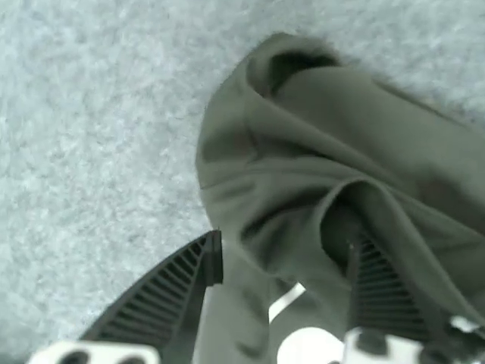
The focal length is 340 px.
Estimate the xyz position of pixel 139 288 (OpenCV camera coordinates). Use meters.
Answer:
(-0.029, 0.030, 0.097)

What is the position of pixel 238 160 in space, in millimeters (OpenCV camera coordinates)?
(-1, -11, 161)

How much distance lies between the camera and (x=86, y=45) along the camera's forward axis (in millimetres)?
202

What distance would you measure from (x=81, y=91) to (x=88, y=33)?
1.33 inches

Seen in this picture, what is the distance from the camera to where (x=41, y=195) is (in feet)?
0.68

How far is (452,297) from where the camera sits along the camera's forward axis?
11.0 cm

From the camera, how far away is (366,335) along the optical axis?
0.255ft

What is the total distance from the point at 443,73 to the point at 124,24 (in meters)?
0.18

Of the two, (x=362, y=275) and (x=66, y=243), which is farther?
(x=66, y=243)

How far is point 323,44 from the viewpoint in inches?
7.54

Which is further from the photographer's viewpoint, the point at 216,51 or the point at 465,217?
the point at 216,51

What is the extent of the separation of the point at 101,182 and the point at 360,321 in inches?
6.64

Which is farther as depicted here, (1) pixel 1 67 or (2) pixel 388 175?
(1) pixel 1 67

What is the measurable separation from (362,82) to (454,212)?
80 mm

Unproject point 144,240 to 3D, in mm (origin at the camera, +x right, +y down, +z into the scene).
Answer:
(-58, 35, 205)

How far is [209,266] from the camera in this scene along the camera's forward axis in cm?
11.8

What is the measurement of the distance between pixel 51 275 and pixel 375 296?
0.19 m

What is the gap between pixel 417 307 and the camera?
8.8 cm

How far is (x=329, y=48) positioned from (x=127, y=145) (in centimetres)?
12.9

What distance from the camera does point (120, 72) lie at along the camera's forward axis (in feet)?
0.66

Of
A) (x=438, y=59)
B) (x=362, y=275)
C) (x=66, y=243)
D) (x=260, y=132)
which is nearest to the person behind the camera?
(x=362, y=275)

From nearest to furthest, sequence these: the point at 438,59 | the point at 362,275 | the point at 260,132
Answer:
the point at 362,275, the point at 260,132, the point at 438,59

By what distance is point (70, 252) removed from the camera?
20.8 centimetres
